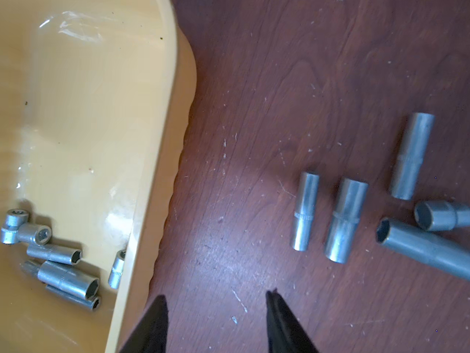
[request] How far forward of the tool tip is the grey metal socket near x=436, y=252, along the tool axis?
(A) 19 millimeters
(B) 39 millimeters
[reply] B
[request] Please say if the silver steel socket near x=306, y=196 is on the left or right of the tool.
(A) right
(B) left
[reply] A
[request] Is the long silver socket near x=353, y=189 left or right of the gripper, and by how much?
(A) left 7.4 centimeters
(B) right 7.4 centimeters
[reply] B
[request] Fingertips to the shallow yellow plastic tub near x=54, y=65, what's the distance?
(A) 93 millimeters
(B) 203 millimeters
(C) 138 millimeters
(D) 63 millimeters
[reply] B
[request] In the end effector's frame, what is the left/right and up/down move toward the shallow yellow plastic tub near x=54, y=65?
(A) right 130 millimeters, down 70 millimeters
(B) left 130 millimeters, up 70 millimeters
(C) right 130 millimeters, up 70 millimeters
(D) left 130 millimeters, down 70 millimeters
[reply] B
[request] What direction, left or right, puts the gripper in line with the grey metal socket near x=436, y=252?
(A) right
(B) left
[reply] A
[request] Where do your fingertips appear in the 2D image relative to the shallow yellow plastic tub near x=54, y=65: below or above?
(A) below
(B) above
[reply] A
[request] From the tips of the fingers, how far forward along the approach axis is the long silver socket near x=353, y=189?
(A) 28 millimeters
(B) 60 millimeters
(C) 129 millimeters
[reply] B
